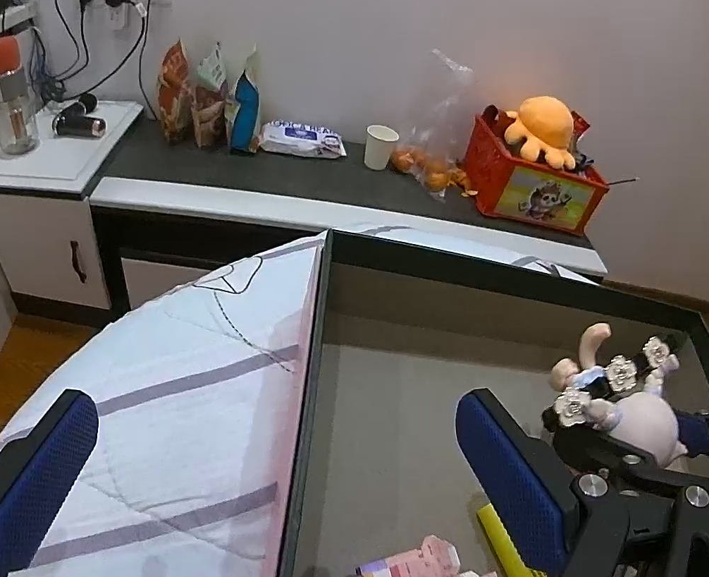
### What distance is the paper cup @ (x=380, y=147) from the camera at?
963mm.

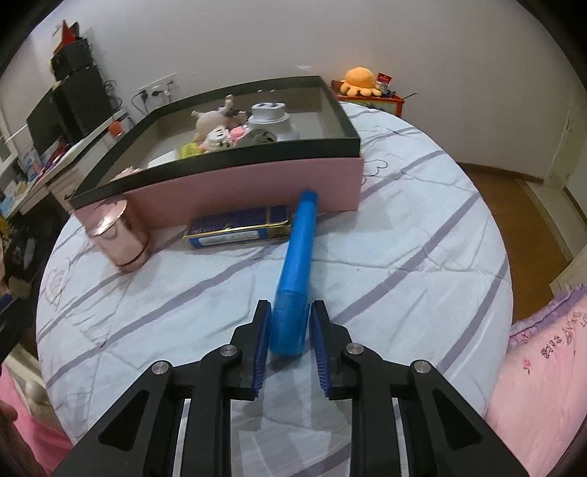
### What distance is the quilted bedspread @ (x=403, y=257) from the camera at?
136mm.

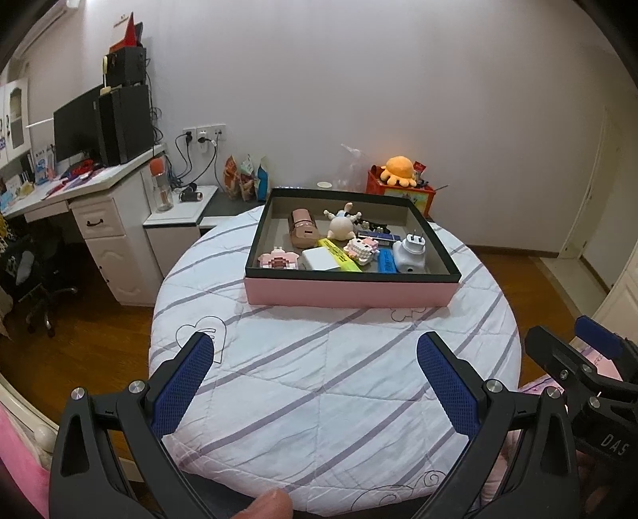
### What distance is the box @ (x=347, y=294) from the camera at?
299mm.

